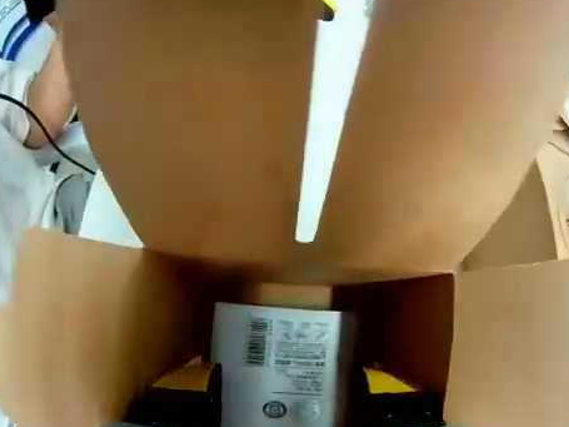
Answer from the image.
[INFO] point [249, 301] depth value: 131 mm.
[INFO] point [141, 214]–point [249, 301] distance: 90 mm.
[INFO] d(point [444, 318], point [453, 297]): 8 mm.
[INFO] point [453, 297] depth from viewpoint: 64 mm.
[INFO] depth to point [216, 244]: 66 mm.
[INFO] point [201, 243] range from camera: 66 mm.
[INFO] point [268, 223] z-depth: 57 mm.
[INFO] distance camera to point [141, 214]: 56 mm.
